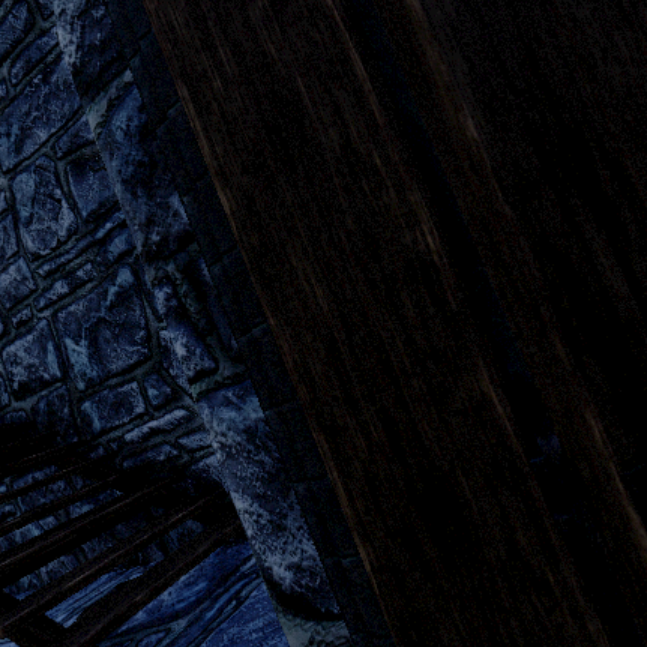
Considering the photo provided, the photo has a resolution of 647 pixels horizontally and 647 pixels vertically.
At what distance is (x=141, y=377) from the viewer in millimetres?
4009

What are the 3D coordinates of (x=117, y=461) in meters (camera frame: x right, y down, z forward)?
(-1.84, 1.25, 4.22)

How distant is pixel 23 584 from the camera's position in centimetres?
501

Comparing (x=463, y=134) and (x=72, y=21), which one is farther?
(x=72, y=21)

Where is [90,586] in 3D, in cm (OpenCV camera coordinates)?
(-209, 237, 416)

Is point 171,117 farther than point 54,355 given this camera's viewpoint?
No

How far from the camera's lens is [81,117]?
406 cm

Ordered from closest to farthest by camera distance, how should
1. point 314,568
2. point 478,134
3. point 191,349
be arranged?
point 478,134, point 314,568, point 191,349

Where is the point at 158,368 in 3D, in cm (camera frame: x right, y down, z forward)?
(-136, 38, 392)

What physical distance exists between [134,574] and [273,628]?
2470 millimetres

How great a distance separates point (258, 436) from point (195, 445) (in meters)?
2.44

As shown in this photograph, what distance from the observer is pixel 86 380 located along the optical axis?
170 inches

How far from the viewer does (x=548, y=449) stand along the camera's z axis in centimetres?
88

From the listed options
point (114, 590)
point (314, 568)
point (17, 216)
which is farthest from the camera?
point (17, 216)

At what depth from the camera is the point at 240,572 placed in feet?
9.88

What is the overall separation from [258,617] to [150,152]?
7.01 feet

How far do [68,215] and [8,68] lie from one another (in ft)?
4.83

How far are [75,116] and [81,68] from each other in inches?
105

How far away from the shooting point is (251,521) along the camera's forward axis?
166 cm

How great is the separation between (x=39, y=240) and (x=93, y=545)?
290 cm

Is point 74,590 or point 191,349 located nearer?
point 191,349

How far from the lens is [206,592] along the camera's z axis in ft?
9.52

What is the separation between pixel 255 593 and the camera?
2581 millimetres
